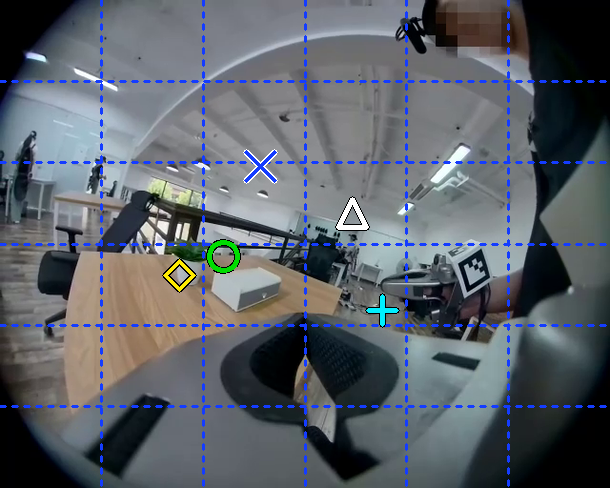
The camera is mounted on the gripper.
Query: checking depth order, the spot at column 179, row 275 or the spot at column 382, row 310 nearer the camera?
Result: spot at column 179, row 275
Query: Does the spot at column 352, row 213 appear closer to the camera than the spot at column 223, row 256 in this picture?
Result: no
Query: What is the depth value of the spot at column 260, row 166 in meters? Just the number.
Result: 5.28
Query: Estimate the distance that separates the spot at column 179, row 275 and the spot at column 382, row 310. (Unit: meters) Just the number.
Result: 3.67
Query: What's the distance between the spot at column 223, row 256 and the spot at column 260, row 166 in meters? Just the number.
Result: 5.59
